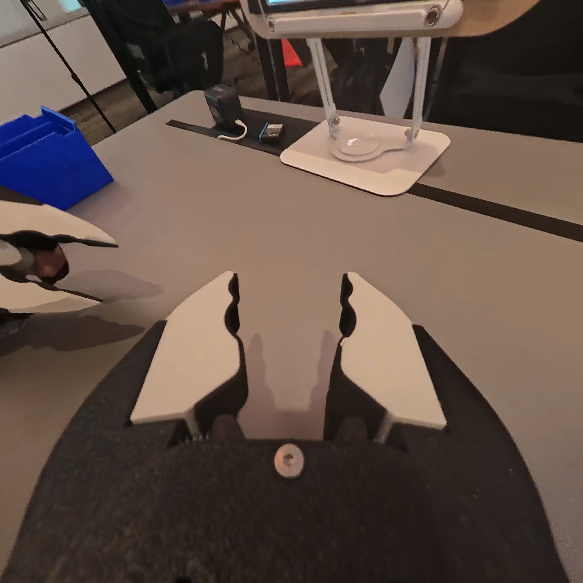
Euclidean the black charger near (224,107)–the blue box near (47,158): 12.4 inches.
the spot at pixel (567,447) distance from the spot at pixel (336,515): 8.6 inches.
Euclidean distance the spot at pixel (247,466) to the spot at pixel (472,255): 11.5 inches.
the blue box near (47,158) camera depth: 15.7 inches.
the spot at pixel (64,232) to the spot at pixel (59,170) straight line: 13.6 inches.
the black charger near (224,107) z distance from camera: 19.2 inches.
